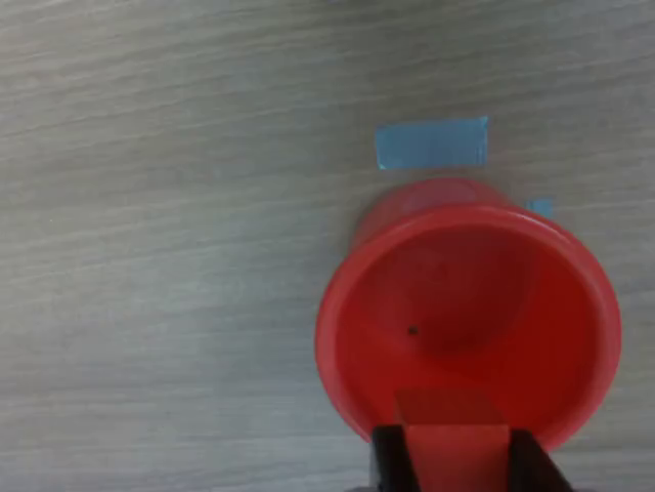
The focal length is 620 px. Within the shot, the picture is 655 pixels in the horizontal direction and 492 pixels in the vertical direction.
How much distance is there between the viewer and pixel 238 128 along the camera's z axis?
253 millimetres

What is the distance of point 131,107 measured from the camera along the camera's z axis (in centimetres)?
25.3

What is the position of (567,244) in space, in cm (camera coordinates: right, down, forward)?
(7.0, -0.1, 18.3)

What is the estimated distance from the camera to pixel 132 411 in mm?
304

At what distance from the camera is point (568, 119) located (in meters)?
0.244

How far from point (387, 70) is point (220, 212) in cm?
9.0

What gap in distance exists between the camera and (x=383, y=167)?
25.5 cm

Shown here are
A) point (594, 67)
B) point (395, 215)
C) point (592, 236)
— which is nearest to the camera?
point (395, 215)

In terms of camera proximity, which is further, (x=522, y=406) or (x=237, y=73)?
(x=237, y=73)

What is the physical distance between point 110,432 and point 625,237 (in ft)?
0.828

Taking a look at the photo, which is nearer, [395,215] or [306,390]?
[395,215]

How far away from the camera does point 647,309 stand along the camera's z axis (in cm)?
26.9

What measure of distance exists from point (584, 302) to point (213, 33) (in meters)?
0.165

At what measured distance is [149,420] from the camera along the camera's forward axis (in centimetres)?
30.6

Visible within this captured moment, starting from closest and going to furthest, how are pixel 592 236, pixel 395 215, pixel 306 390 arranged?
pixel 395 215
pixel 592 236
pixel 306 390

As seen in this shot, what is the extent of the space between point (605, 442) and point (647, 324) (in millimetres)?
62

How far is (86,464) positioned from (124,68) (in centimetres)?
19.7

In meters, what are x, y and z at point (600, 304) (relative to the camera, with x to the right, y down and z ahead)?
(0.082, 0.017, 0.188)

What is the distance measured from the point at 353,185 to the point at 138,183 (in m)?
0.090

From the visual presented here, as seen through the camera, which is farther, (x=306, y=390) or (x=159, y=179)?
(x=306, y=390)

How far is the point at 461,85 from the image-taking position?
24.2cm

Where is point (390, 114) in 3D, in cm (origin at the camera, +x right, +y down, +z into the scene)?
(2.5, -5.3, 24.7)

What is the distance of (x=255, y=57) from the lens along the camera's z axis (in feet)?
0.799
